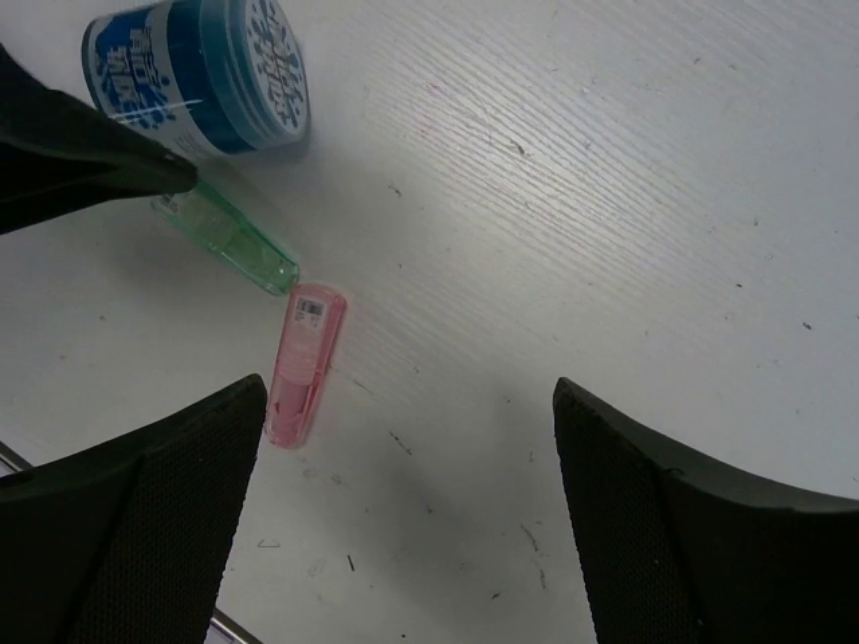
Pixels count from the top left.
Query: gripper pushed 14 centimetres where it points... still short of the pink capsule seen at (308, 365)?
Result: No
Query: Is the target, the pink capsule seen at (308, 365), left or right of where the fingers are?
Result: I'd say left.
